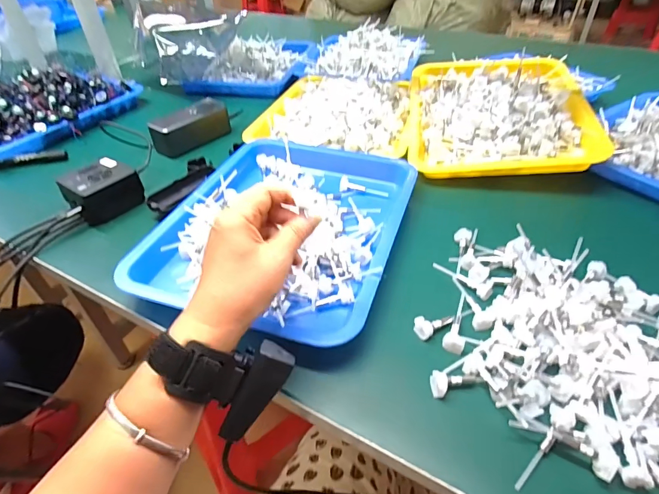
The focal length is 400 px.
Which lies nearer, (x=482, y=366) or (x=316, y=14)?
(x=482, y=366)

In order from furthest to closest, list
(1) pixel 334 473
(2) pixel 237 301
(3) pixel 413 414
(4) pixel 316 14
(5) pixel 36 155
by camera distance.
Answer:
1. (4) pixel 316 14
2. (5) pixel 36 155
3. (1) pixel 334 473
4. (3) pixel 413 414
5. (2) pixel 237 301

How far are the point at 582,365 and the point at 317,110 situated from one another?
52.5cm

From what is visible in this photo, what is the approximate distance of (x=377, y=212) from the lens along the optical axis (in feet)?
1.68

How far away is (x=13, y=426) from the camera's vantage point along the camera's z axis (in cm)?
73.5

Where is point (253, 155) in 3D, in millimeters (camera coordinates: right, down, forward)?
(-114, -138, 595)

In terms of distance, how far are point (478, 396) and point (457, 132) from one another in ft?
1.34

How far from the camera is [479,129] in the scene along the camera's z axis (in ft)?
1.91

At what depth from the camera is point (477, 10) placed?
188.1 centimetres

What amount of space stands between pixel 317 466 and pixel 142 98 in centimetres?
79.1

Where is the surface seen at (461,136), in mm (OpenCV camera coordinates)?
(197, -166, 592)

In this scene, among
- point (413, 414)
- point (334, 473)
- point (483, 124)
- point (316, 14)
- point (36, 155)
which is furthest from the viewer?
point (316, 14)

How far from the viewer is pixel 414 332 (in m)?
0.37

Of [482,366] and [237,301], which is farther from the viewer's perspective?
[482,366]

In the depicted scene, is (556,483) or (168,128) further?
(168,128)

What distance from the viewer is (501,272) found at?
425mm

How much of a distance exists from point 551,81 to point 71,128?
32.89 inches

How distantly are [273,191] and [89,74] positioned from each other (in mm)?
848

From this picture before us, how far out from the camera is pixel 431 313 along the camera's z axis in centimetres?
39.1

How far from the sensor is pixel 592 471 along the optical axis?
0.28m

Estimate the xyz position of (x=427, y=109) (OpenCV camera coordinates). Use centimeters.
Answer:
(16.1, -22.8, 65.4)

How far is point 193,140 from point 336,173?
0.887ft

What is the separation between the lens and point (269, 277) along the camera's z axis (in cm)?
28.2
